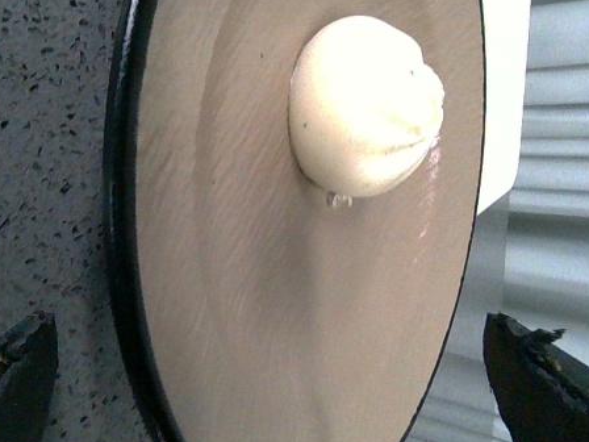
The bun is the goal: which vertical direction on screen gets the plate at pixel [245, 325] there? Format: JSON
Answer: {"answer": "up"}
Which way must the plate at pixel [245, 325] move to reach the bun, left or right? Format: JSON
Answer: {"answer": "right"}
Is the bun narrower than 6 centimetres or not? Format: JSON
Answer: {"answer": true}
